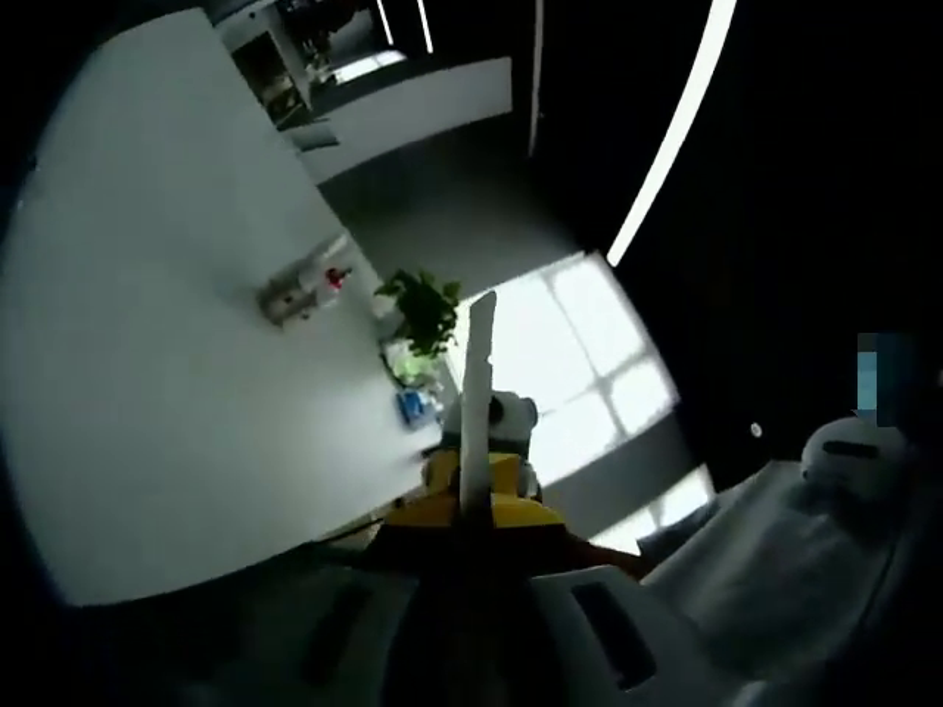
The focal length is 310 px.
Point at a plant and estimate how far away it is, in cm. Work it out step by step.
Pixel: (428, 308)
Endpoints: (412, 351), (419, 273)
Span in pixels = √((419 - 412)² + (351 - 273)²) = 78 px
Physical span ≈ 32.3 cm
Depth = focal length · physical span / span in pixels = 310 · 32.3 / 78 = 128.4 cm
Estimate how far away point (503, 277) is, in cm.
284.2
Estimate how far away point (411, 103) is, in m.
2.135
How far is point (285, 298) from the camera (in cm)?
41.3
